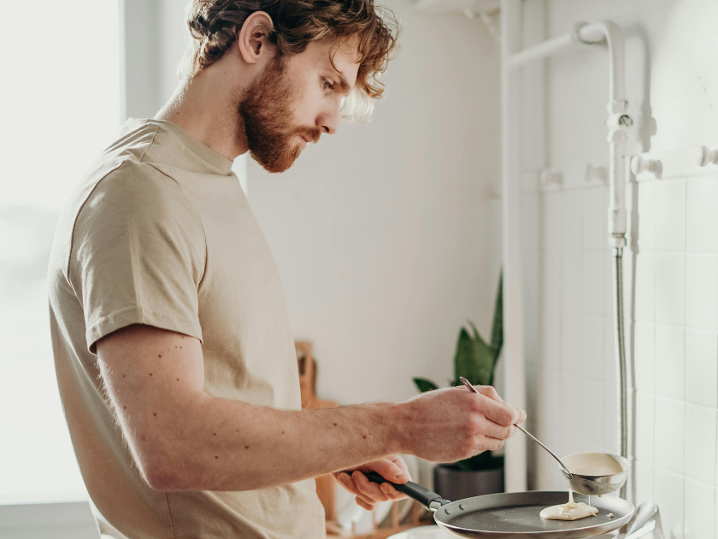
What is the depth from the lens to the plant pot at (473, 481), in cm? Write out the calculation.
Edges: (434, 482), (504, 482)
True size across the view ≈ 19.1 cm
Size in the image = 504 − 434 = 70 px
Focal length ≈ 740 px
Depth = focal length × true size ÷ size in the image = 740 × 19.1 ÷ 70 = 201.9 cm
